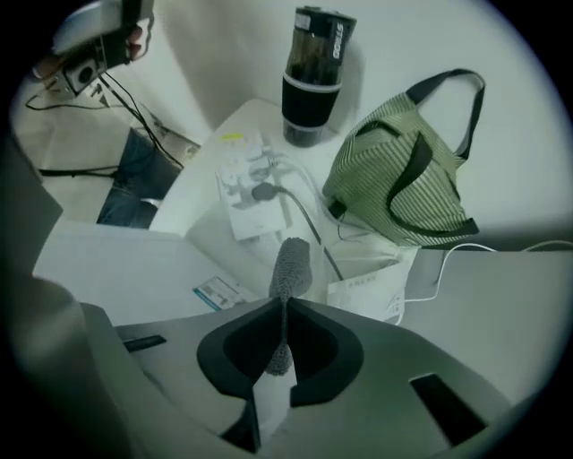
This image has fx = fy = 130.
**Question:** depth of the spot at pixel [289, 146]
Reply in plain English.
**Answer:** Its depth is about 11.0 in.

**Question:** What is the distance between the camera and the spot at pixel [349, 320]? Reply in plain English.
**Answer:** The depth is 2.7 in.

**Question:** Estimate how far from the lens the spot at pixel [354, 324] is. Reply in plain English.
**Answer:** Somewhere near 2.5 in.

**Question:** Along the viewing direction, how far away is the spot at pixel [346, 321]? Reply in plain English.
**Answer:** It's about 2.7 in away.

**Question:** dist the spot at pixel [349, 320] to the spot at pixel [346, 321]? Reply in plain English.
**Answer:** Somewhere around 0.1 in.

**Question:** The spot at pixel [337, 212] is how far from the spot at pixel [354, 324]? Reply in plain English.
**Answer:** Around 9.4 in, point to point.

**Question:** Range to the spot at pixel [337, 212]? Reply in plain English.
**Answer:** Looks like 10.9 in.

